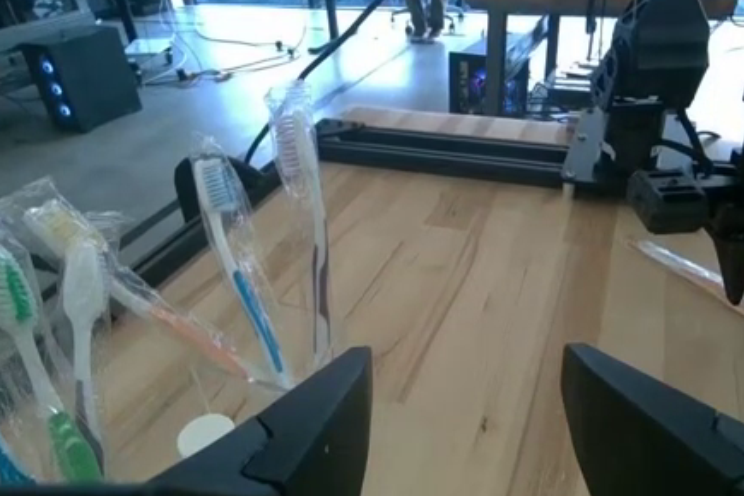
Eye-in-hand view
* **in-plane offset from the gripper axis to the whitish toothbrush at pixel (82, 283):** Left 14.4 centimetres / down 2.5 centimetres.
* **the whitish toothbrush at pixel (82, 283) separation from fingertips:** 17.9 centimetres.
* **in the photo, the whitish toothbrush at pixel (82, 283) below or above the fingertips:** Above.
